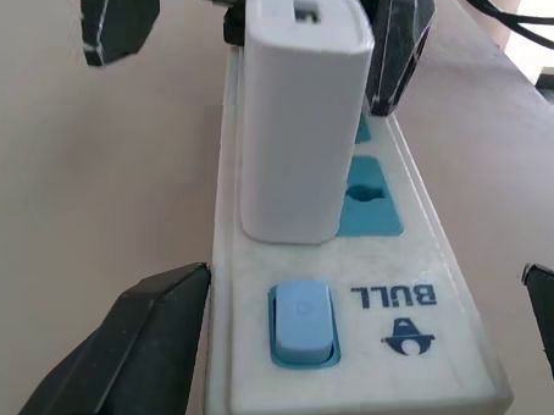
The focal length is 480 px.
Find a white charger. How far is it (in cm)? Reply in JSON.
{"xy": [300, 106], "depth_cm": 9.0}
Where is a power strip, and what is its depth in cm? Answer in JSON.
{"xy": [417, 350], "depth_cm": 9.4}
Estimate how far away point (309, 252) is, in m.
0.113
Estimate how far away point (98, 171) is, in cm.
17.2
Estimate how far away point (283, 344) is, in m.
0.089
